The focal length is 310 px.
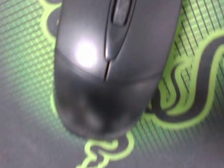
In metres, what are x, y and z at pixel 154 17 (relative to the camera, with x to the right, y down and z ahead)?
(0.021, -0.032, 0.149)

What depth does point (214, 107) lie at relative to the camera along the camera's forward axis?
0.20 metres

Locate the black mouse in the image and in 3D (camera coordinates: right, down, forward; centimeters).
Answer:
(113,40), at (0.1, -2.1, 14.6)

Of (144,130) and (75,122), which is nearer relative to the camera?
(75,122)

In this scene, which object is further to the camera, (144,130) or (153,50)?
(144,130)

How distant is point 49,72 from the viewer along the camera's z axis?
19.1cm

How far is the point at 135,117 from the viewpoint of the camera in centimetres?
16.6

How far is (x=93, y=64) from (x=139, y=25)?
2.9cm

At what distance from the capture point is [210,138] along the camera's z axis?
0.21 m

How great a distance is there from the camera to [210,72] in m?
0.19

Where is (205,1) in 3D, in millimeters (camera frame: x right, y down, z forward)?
(51, -45, 168)

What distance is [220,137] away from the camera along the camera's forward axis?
11.4 cm

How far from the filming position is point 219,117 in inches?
7.82

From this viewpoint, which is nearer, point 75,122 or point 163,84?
point 75,122

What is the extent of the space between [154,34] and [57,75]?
0.176 ft

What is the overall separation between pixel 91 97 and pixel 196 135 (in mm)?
86

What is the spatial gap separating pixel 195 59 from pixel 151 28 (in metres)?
0.05

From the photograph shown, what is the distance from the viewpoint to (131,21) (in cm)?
14.6
